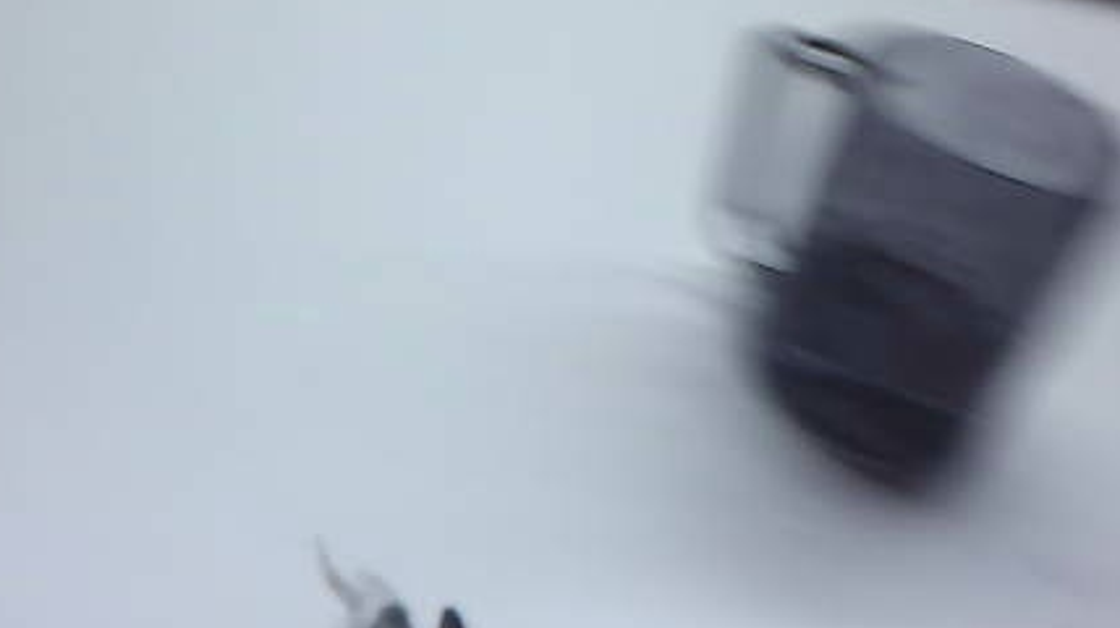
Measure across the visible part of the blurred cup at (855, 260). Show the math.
True size ≈ 11.4 cm
Endpoints: (777, 401), (977, 45)
Size in pixels = √((977 - 777)² + (401 - 45)²) = 408 px
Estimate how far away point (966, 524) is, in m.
0.32
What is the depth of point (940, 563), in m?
0.30
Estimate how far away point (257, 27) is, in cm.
43.8
